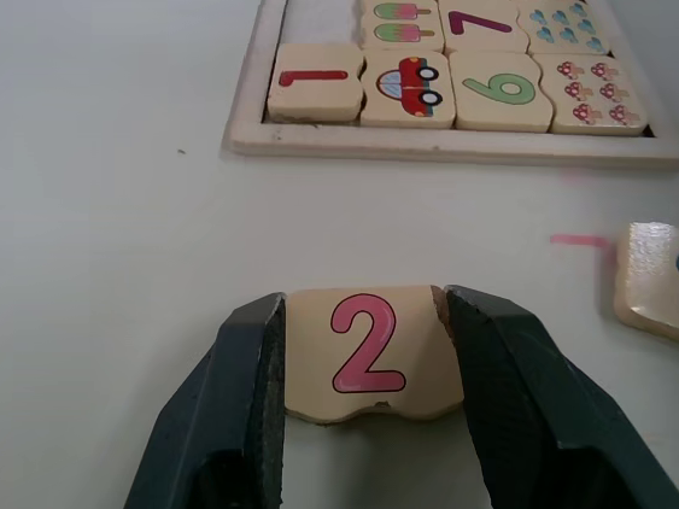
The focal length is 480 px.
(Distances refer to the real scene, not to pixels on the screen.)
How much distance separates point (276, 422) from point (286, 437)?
0.022 meters

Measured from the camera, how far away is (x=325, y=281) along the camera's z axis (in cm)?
11.6

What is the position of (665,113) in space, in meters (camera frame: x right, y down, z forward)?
(0.101, -0.044, 0.148)

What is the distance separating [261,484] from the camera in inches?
2.37

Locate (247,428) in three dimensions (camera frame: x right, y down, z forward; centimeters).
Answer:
(-1.1, 2.2, 5.8)

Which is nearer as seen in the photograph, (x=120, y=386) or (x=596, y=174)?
(x=120, y=386)

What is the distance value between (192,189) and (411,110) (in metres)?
0.069

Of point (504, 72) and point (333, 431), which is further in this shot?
point (504, 72)

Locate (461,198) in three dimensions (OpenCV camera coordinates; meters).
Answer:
(0.034, -0.016, 0.132)

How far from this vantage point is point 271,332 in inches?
3.12

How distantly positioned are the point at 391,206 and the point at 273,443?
0.076 m

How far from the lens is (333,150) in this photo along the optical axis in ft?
0.452

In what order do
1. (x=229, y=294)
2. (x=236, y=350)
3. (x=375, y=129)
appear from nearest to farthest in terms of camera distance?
(x=236, y=350) → (x=229, y=294) → (x=375, y=129)

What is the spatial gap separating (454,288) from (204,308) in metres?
0.058

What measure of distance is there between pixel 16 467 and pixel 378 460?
0.238 ft

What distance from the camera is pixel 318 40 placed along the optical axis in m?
0.169

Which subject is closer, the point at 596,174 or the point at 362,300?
the point at 362,300

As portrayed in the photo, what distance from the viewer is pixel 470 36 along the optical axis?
16.5cm

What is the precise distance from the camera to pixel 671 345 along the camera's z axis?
108 mm

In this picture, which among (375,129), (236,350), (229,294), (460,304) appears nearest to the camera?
(236,350)

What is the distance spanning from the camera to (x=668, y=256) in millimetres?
114

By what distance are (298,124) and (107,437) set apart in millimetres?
96

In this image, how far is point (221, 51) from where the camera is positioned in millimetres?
173
